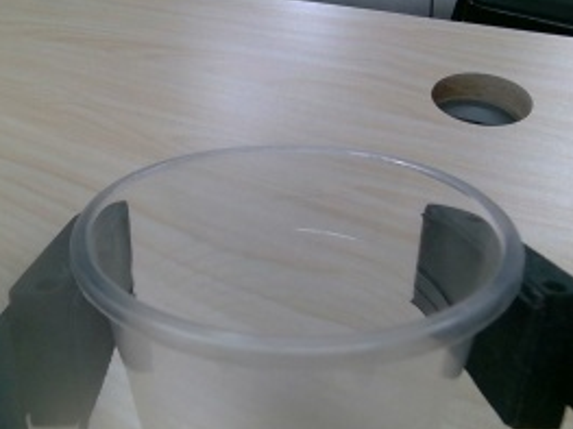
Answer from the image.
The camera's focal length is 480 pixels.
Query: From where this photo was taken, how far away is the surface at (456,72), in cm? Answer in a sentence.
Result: In camera coordinates, the surface at (456,72) has a depth of 28.5 cm.
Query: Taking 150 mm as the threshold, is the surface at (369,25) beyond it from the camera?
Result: yes
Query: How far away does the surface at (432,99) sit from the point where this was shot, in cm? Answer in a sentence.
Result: Looking through the camera, the surface at (432,99) is about 27.8 cm away.
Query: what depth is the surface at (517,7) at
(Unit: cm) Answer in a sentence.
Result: Along the camera's viewing axis, the surface at (517,7) is 85.6 cm out.
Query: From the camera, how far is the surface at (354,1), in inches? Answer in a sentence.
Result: Seen from the camera, the surface at (354,1) lies at a depth of 57.0 in.
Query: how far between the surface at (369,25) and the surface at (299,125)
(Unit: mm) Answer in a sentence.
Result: The Euclidean distance from the surface at (369,25) to the surface at (299,125) measures 121 mm.
